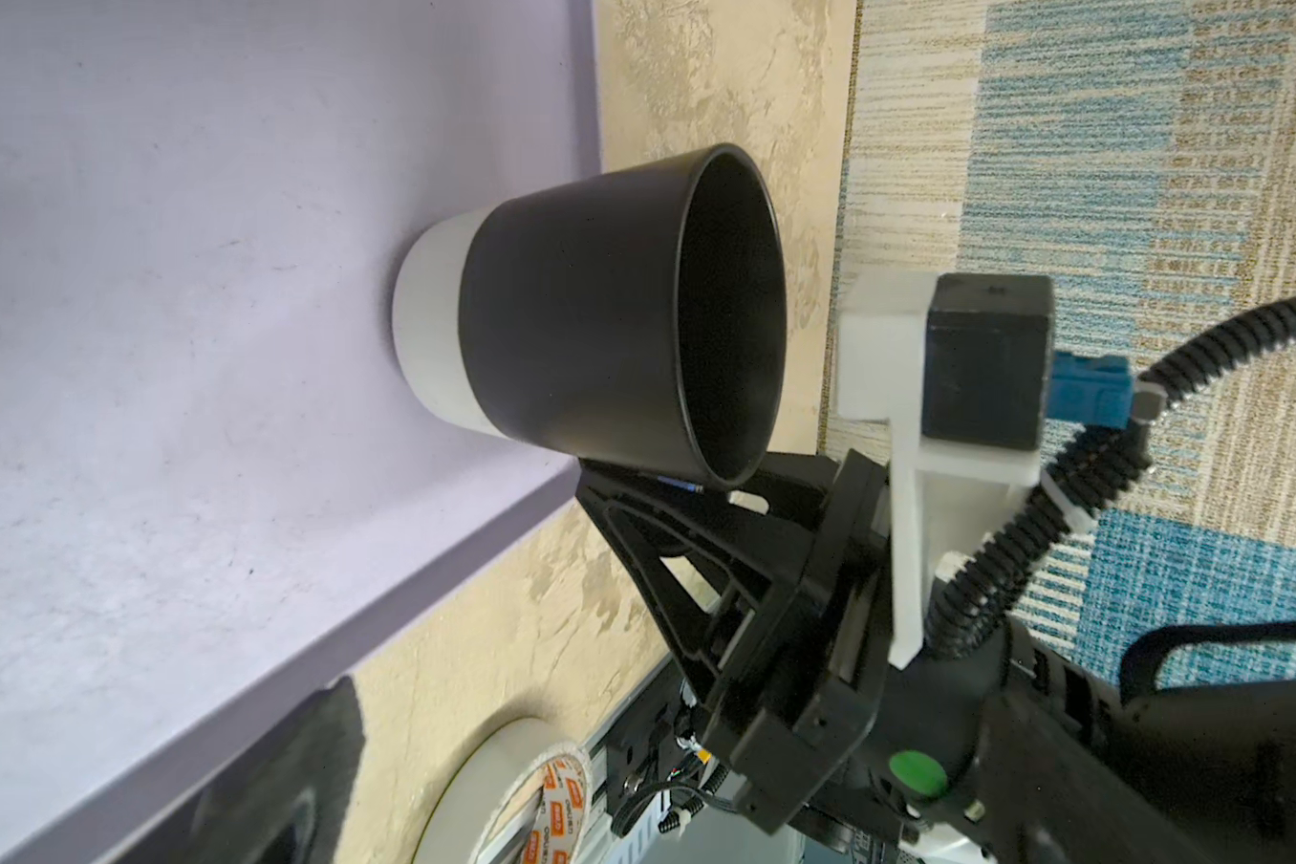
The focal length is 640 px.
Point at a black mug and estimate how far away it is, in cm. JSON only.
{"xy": [592, 304], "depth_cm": 15.6}
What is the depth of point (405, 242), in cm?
20.6
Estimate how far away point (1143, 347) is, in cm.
53.6
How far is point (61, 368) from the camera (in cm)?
13.9
